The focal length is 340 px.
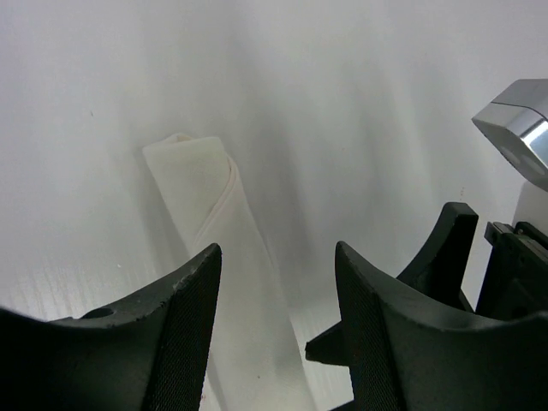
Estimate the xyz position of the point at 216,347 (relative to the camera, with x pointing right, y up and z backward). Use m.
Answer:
(-0.039, -0.087, -0.207)

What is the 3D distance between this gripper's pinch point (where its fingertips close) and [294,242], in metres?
0.092

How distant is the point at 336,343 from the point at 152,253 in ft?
0.394

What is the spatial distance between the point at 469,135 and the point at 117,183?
12.28 inches

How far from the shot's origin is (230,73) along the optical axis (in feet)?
0.765

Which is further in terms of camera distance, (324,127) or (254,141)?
(324,127)

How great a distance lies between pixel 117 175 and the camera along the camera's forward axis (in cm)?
19.9

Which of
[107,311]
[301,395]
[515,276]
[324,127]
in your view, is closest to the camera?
[107,311]

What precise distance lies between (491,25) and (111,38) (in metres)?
0.373

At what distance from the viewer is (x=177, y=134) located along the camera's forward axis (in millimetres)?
215

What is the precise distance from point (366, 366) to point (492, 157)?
12.52 inches

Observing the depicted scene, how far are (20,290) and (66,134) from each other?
3.50 inches

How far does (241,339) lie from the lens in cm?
21.4

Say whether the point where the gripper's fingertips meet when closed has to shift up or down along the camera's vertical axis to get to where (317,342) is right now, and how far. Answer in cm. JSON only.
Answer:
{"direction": "down", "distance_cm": 6.0}

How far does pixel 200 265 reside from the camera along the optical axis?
0.115 meters

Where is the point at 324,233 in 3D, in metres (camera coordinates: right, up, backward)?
(0.034, -0.019, -0.249)

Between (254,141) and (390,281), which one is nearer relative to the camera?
(390,281)

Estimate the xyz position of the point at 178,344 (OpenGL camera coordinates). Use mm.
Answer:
(-27, -37, -89)

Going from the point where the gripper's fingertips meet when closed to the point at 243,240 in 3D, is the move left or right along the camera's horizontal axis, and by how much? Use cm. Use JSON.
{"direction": "left", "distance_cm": 2.1}

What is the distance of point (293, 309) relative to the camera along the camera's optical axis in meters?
0.234

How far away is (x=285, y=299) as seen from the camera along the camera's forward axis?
0.763 ft

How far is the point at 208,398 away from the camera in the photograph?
0.678 ft

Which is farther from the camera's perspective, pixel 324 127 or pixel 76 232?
pixel 324 127

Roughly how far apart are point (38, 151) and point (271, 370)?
0.632 ft

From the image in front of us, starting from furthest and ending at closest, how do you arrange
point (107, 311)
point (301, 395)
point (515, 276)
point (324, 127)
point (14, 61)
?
1. point (324, 127)
2. point (301, 395)
3. point (14, 61)
4. point (515, 276)
5. point (107, 311)

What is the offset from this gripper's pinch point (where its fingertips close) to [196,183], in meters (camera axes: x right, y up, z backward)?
(-0.050, 0.033, -0.063)

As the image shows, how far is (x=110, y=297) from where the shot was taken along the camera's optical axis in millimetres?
191
